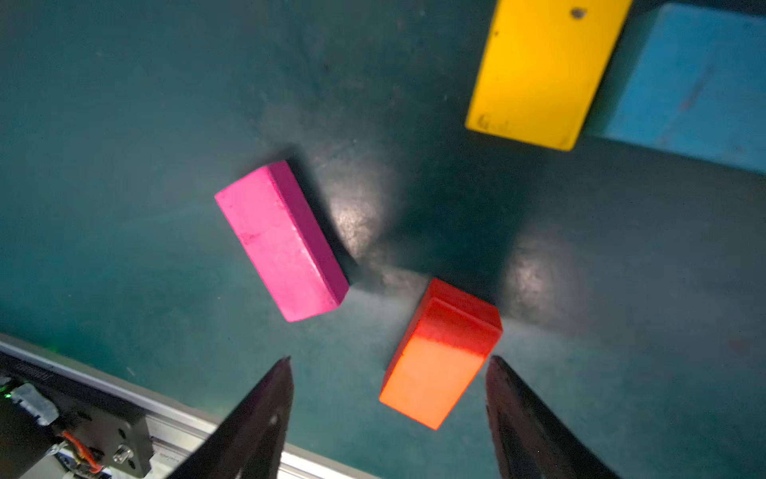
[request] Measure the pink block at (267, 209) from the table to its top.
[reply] approximately 1.6 centimeters
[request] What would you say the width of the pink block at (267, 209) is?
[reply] approximately 3.1 centimeters
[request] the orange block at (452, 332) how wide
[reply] approximately 3.2 centimeters
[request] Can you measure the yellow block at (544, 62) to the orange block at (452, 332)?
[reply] approximately 8.7 centimeters
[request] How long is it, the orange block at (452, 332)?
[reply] approximately 6.0 centimeters
